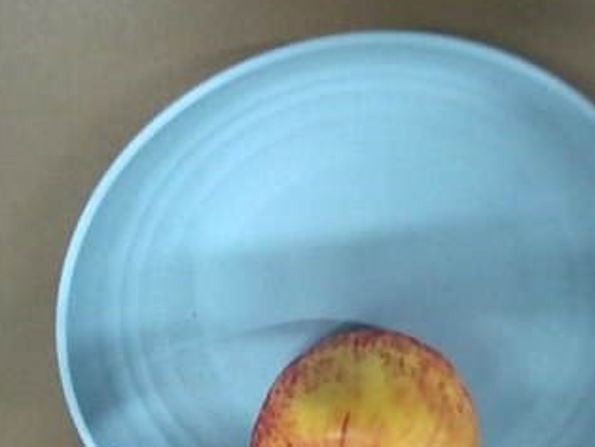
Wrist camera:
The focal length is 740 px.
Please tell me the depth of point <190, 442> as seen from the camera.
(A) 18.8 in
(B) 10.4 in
B
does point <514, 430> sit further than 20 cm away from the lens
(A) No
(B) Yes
B
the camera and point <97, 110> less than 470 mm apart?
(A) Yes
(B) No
A
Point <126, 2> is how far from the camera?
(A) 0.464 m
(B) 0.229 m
B
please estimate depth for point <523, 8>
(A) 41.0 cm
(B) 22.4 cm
B
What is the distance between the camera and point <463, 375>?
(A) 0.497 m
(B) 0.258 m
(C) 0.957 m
B
